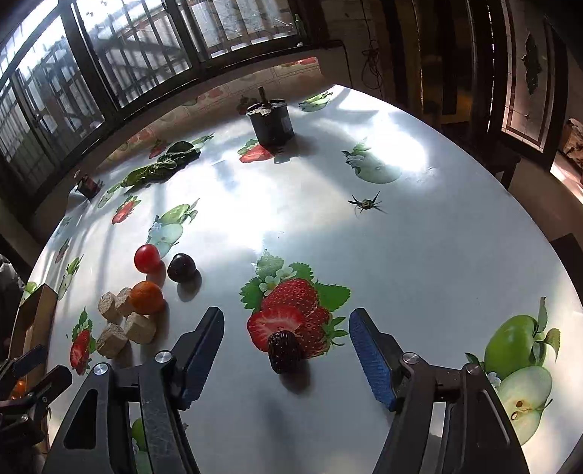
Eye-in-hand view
(1) What depth does the camera see the fruit-print cloth at (x=402, y=253) at? In centimeters, please. Just the number.
Solution: 15.3
(2) Distance from camera to pixel (x=276, y=112) minus distance to pixel (x=293, y=297): what is it? In centimeters, please. Just the number.
Solution: 13.1
(3) Depth estimate for the dark red date at (x=285, y=351), please. In centimeters, please. Just the number.
Solution: 11.5
(4) How far away does the black can at (x=272, y=121) sit from the point where this was shot? In centimeters, please. Just the number.
Solution: 28.8
(5) Give me the direct distance from the dark red date at (x=285, y=351) to the fruit-print cloth at (x=402, y=253). In centimeters, please. Just the number.
Solution: 10.4
(6) Find the distance between the black can at (x=272, y=121) and pixel (x=276, y=112). In centimeters, please. Just the number.
Solution: 1.5
(7) Does pixel (x=252, y=430) appear closer to the camera than pixel (x=175, y=221) in this picture?
Solution: yes
(8) Give the depth of pixel (x=294, y=213) relative to the camera. In centimeters, please. Just the number.
Solution: 20.7
